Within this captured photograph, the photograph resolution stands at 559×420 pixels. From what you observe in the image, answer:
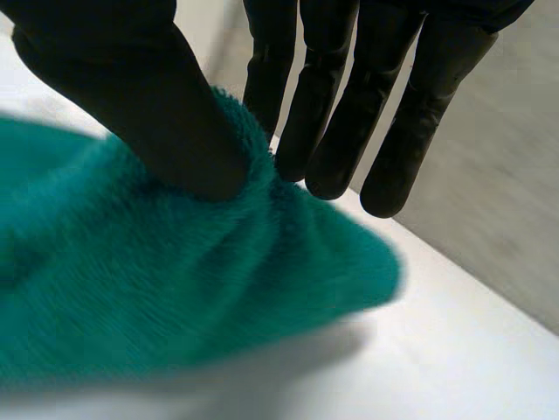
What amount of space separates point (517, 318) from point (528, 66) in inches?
14.56

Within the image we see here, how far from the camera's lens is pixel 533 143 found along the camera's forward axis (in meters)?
0.51

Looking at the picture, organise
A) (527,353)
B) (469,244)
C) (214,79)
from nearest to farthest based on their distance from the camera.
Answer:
(527,353), (469,244), (214,79)

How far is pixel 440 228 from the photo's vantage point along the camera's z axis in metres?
0.60

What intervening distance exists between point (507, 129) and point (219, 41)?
679 millimetres

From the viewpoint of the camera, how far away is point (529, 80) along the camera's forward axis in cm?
51.0

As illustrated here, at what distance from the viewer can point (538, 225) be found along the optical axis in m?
0.52

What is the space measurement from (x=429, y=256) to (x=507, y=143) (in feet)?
0.71

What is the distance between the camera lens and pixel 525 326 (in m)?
0.47

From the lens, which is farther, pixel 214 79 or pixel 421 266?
pixel 214 79

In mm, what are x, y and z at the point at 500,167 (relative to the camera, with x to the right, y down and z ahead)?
(355, -63, 541)

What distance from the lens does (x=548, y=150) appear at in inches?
19.82

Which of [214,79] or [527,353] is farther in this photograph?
[214,79]

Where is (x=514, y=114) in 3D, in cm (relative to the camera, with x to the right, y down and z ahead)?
(36.7, -14.3, 52.4)

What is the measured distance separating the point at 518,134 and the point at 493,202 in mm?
110

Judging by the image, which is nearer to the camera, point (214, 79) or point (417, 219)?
point (417, 219)

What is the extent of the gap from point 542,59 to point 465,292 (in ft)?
1.18

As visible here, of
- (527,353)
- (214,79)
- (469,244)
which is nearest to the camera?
(527,353)

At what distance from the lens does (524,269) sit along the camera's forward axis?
532 mm

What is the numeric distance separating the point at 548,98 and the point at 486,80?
0.292ft

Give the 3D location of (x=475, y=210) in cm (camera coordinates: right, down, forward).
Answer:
(33.0, 0.5, 56.6)

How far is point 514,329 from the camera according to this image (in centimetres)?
44.7

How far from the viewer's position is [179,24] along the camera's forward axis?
2.565 ft
